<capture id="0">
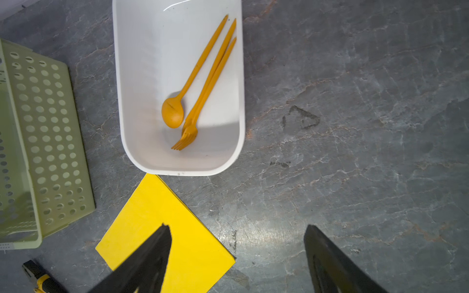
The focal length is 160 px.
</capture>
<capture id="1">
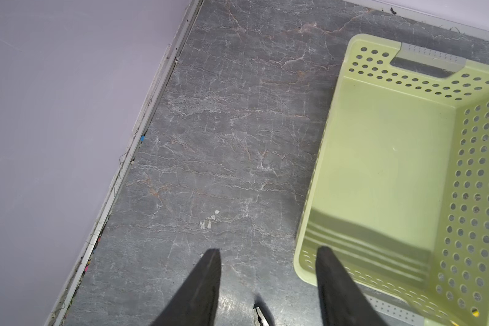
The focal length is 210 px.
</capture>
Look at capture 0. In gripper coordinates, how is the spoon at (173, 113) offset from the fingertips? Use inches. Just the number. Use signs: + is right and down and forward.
-3.7, -0.4, 7.1
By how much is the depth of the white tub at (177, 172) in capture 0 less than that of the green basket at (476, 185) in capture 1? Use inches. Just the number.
2.7
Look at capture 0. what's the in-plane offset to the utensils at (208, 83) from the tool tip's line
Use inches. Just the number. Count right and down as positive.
-1.5, -1.9
